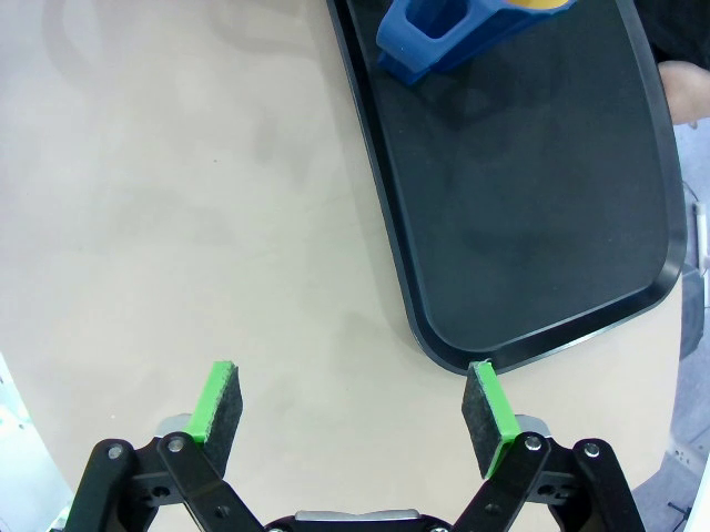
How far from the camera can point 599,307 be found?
0.276 meters

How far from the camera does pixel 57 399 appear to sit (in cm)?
24.6

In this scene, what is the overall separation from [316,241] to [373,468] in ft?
0.580

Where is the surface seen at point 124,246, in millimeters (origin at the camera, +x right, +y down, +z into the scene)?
(-153, -19, 234)

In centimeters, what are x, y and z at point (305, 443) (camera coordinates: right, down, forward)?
(-3.7, 12.3, 27.2)

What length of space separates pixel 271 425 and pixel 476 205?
20.6cm

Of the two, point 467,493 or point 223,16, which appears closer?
point 223,16

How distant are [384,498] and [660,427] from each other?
30.8 cm

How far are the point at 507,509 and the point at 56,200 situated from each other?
30.4 centimetres

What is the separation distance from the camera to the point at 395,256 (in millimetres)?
243

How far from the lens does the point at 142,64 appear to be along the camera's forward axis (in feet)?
0.702

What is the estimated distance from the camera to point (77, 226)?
228mm

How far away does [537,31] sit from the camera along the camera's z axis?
23.3 cm

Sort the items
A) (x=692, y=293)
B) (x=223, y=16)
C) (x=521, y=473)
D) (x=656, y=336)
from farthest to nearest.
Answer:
(x=692, y=293) → (x=656, y=336) → (x=223, y=16) → (x=521, y=473)

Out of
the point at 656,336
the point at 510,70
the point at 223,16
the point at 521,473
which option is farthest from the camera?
the point at 656,336

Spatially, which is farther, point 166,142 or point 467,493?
point 467,493

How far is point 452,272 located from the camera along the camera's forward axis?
0.258 metres

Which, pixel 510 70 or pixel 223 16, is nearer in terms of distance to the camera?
pixel 223 16

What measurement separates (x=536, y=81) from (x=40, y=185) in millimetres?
361

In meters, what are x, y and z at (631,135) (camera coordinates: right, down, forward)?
(0.222, -0.112, 0.255)

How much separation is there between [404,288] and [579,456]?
0.169m

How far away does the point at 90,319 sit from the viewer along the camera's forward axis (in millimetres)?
240

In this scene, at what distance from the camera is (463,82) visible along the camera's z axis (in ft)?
0.774
